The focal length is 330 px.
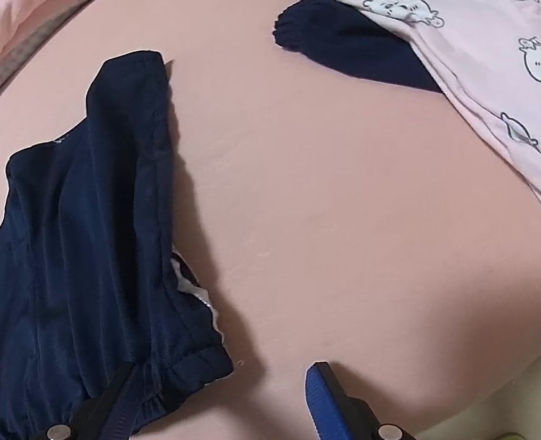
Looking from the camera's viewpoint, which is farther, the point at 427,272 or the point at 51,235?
the point at 51,235

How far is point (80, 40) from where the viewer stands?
391 millimetres

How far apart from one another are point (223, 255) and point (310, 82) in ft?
0.329

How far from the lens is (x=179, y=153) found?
7.41 inches

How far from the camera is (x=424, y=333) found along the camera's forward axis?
105 mm

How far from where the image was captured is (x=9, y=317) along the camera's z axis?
0.654 ft

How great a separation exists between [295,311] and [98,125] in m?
0.159

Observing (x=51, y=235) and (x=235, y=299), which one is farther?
(x=51, y=235)

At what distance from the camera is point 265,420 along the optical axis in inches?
4.46

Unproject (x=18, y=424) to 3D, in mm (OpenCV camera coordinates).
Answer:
(-171, 130, 152)

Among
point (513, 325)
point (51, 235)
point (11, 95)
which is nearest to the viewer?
point (513, 325)

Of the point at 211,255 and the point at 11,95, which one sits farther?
the point at 11,95

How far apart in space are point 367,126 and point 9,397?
284 mm

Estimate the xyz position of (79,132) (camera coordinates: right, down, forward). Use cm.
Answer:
(-14.5, -7.6, 23.1)

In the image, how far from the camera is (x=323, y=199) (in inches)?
5.47

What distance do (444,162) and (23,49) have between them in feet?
2.465

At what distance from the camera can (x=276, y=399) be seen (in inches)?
4.54

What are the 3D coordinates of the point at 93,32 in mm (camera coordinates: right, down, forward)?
(-231, -278, 379)

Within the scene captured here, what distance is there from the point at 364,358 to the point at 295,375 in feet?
0.087

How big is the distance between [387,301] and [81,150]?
219 mm

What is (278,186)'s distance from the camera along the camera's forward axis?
151mm

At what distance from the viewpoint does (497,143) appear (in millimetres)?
109

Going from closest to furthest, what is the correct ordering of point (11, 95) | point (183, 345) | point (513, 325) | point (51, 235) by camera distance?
point (513, 325) → point (183, 345) → point (51, 235) → point (11, 95)
